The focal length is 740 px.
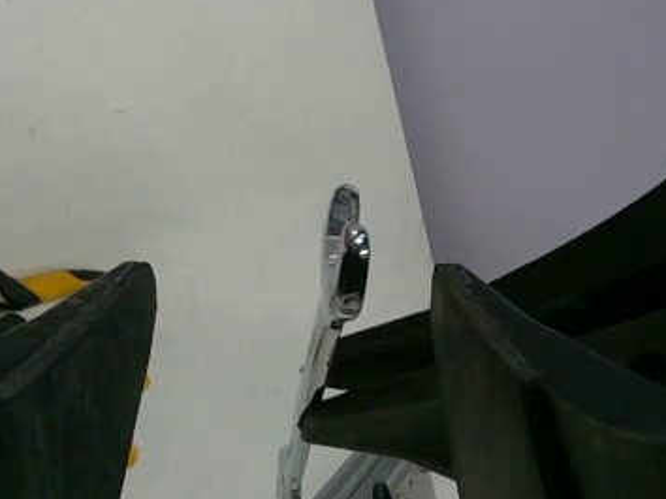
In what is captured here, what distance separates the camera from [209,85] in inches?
18.07

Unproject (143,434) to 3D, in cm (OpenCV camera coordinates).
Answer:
(-9.5, 9.2, 37.3)

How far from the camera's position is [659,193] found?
15.6 cm

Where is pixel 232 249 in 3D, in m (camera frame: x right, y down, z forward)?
(-0.063, -0.001, 0.459)

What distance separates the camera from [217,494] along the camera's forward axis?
1.369 feet

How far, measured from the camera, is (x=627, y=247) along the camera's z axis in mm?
156

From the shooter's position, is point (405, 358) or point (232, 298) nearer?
point (405, 358)

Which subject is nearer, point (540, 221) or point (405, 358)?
point (405, 358)

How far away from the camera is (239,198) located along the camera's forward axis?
0.472m

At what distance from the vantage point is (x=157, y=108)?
1.352ft

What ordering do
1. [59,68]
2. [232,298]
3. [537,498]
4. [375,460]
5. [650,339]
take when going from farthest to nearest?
[375,460] > [232,298] > [59,68] > [650,339] > [537,498]

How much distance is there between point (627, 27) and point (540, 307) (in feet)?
1.872

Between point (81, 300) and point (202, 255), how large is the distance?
12.33 inches

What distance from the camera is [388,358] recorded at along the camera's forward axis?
0.175 meters

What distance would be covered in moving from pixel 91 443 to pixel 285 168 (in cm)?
42.7

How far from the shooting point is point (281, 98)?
535mm

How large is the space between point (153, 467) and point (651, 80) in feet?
1.752

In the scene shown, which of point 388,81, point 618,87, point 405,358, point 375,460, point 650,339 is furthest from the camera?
point 388,81

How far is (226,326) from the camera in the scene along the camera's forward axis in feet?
1.454

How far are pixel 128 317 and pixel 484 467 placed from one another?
6.5 cm

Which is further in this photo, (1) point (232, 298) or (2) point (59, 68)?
(1) point (232, 298)

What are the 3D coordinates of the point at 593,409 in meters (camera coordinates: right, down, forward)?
(0.027, 0.016, 0.076)
